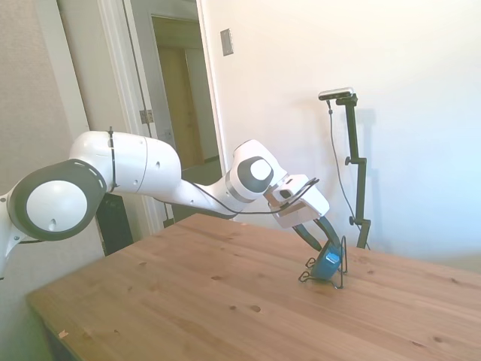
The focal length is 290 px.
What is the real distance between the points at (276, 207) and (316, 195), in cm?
14.6
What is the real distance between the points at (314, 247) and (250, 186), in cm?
28.6
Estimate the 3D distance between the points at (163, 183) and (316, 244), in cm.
46.8
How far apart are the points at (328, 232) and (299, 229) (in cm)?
10.0
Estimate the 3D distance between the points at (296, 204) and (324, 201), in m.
0.073
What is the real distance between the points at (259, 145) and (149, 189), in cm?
32.1
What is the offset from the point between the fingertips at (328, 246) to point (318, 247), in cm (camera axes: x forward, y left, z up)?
3.5, 1.6, -1.0
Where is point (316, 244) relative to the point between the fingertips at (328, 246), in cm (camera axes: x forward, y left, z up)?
3.6, 2.0, -0.4
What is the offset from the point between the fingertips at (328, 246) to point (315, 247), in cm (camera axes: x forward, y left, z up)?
3.1, 2.5, -1.1
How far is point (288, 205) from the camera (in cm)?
75.8
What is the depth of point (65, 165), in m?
0.419
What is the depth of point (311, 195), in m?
0.684
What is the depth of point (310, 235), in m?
0.807
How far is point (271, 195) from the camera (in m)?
0.738
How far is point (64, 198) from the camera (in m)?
0.387
